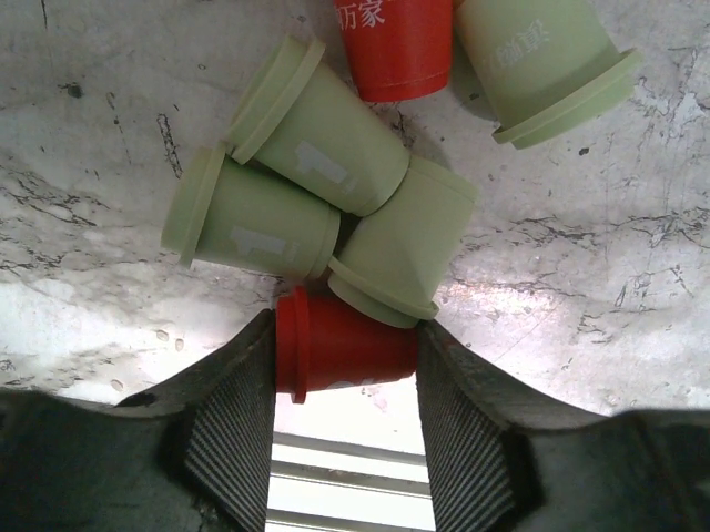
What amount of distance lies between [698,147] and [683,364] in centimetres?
8.4

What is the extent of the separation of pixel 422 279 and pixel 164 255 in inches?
3.41

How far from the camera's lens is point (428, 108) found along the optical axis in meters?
0.13

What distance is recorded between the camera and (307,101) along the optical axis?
0.10 meters

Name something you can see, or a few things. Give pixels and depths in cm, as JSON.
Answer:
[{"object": "red capsule", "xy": [344, 353], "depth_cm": 12.9}]

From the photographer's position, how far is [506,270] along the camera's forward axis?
0.15 m

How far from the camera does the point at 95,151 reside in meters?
0.13

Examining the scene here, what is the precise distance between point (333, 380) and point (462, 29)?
102mm

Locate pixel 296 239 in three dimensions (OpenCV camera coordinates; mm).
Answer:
(-15, -7, 116)

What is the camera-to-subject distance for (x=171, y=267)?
0.482ft

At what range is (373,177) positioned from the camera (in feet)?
0.36

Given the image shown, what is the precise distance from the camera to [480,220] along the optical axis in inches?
5.61

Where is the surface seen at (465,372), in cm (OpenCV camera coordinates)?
(2.3, 2.2, 9.0)

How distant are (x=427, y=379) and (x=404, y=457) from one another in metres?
0.09

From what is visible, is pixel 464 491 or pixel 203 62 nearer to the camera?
pixel 464 491

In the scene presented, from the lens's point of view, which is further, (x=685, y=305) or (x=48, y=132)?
(x=685, y=305)

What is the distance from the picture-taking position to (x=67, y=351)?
0.523 ft

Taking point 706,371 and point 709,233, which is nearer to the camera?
point 709,233
